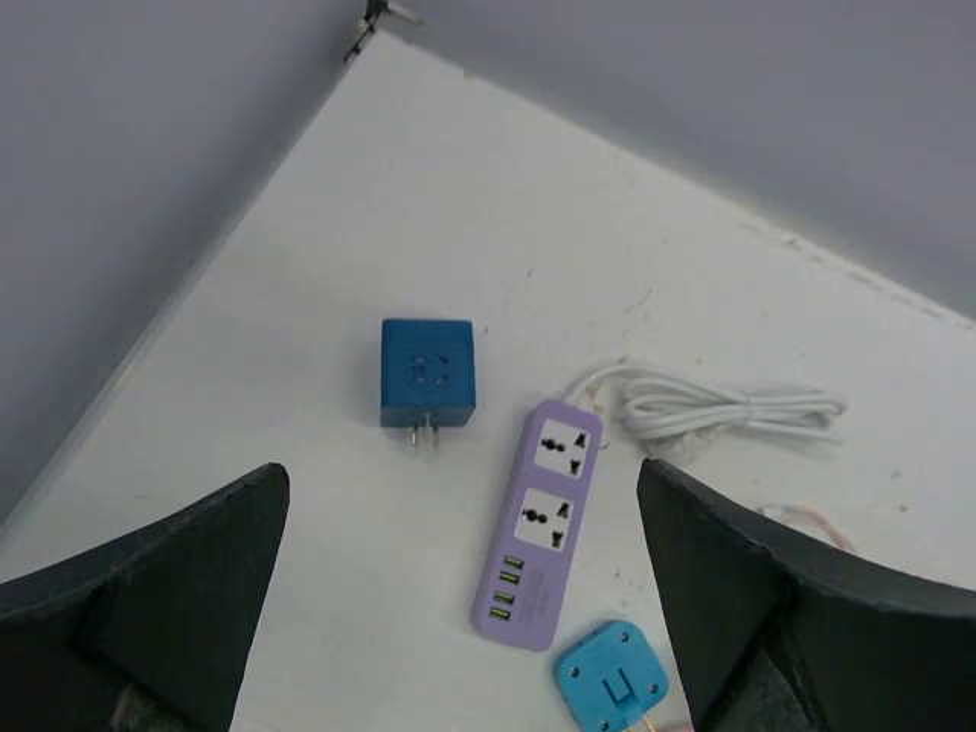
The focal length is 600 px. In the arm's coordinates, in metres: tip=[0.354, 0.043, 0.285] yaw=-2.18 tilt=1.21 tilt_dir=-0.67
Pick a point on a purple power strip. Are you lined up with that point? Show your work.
Purple power strip: at (543, 520)
Going straight down, the gripper lands at: (412, 546)
Error right in the picture ≈ 0.083 m
Error up in the picture ≈ 0.015 m
Picture right, in the arm's axes = (cos(yaw), sin(yaw)) = (cos(-2.18), sin(-2.18)) = (-0.572, -0.820)
Picture up, in the arm's axes = (-sin(yaw), cos(yaw)) = (0.820, -0.572)
Move = error right × picture right + error up × picture up = 0.083 × (-0.572, -0.820) + 0.015 × (0.820, -0.572) = (-0.035, -0.077) m
Target = tip + move = (0.354, 0.043) + (-0.035, -0.077) = (0.319, -0.034) m
Length of the move = √((-0.035)² + (-0.077)²) = 0.085 m
Lined up (within 0.02 m)? 0.085 ≥ 0.02, so no
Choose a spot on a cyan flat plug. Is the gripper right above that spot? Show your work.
Cyan flat plug: at (613, 680)
Going straight down, the gripper lands at: (412, 546)
Error right in the picture ≈ 0.129 m
Error up in the picture ≈ -0.082 m
Picture right, in the arm's axes = (cos(yaw), sin(yaw)) = (cos(-2.18), sin(-2.18)) = (-0.572, -0.820)
Picture up, in the arm's axes = (-sin(yaw), cos(yaw)) = (0.820, -0.572)
Move = error right × picture right + error up × picture up = 0.129 × (-0.572, -0.820) + (-0.082) × (0.820, -0.572) = (-0.141, -0.059) m
Target = tip + move = (0.354, 0.043) + (-0.141, -0.059) = (0.213, -0.016) m
Length of the move = √((-0.141)² + (-0.059)²) = 0.153 m
Lined up (within 0.02 m)? 0.153 ≥ 0.02, so no
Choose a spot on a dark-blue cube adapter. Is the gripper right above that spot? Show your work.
Dark-blue cube adapter: at (424, 372)
Going straight down, the gripper lands at: (412, 546)
Error right in the picture ≈ 0.000 m
Error up in the picture ≈ 0.098 m
Picture right, in the arm's axes = (cos(yaw), sin(yaw)) = (cos(-2.18), sin(-2.18)) = (-0.572, -0.820)
Picture up, in the arm's axes = (-sin(yaw), cos(yaw)) = (0.820, -0.572)
Move = error right × picture right + error up × picture up = 0.000 × (-0.572, -0.820) + 0.098 × (0.820, -0.572) = (0.080, -0.056) m
Target = tip + move = (0.354, 0.043) + (0.080, -0.056) = (0.434, -0.013) m
Length of the move = √(0.080² + (-0.056)²) = 0.098 m
Lined up (within 0.02 m)? 0.098 ≥ 0.02, so no
